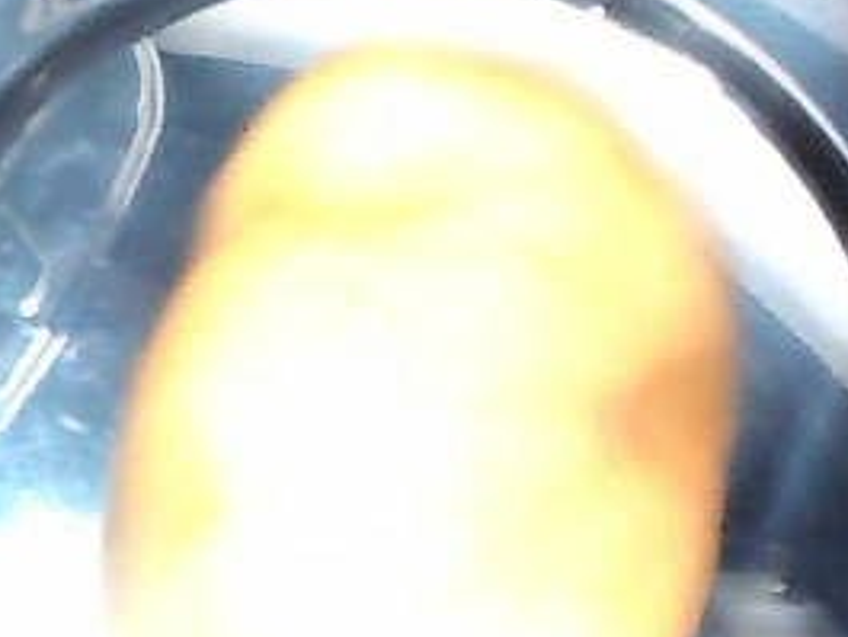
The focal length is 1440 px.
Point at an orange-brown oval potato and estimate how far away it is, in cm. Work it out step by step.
Position in the image: (433, 414)
Opposite edges: (114, 513), (705, 589)
Apparent size = sqrt((705 - 114)^2 + (589 - 513)^2) = 596 px
Physical size: about 5.3 cm
Depth = focal length * physical size / apparent size = 1440 * 5.3 / 596 = 12.8 cm
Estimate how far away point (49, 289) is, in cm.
17.1
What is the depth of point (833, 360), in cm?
18.1
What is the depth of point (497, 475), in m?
0.120
